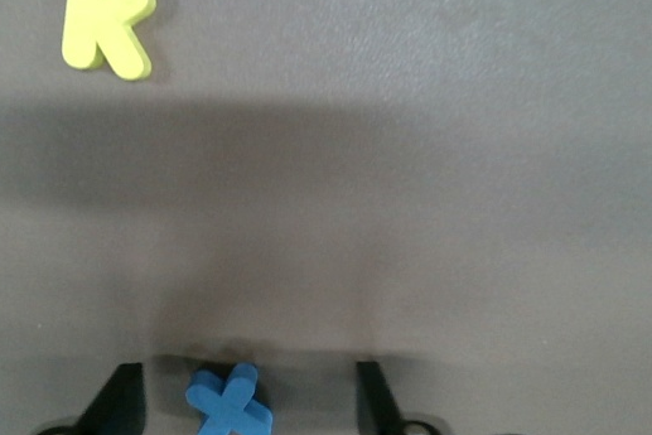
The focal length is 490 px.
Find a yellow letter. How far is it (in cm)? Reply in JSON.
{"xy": [104, 11], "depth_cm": 12.4}
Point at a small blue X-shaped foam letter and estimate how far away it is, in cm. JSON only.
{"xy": [230, 407], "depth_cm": 14.9}
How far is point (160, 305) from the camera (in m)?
0.150
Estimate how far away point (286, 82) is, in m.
0.134
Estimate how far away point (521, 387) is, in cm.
15.2
